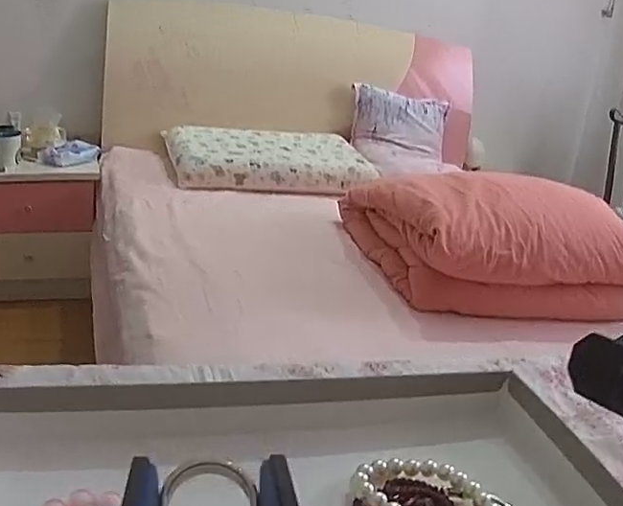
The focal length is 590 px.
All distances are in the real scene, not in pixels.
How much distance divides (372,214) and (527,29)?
5.330 ft

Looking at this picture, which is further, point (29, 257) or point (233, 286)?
point (29, 257)

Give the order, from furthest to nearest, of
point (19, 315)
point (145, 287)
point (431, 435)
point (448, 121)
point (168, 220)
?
point (448, 121)
point (19, 315)
point (168, 220)
point (145, 287)
point (431, 435)

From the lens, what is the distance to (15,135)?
1736 millimetres

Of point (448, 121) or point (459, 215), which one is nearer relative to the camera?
point (459, 215)

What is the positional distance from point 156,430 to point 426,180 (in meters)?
1.208

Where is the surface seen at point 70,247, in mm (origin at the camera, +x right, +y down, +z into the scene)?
(-765, -29, 1775)

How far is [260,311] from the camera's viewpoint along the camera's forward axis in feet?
3.624

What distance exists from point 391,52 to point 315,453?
2.168 m

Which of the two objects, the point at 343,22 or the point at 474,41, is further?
the point at 474,41

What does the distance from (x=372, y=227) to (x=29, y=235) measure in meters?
1.061

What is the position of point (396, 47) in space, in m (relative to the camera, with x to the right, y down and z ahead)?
(0.356, -0.820, 2.244)

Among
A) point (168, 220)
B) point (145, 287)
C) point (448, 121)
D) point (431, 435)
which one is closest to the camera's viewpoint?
point (431, 435)

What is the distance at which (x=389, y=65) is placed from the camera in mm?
2252

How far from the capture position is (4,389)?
24.9cm

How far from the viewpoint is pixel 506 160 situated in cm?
272.3

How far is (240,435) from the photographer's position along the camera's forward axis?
0.293 m

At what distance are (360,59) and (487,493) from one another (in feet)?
6.901

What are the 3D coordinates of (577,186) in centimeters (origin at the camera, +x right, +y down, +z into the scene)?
(144.5, -39.0, 295.1)

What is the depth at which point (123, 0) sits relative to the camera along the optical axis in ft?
6.032

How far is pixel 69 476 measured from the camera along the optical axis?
0.803 ft

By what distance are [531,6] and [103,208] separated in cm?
211.6

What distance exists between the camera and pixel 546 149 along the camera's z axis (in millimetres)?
2794
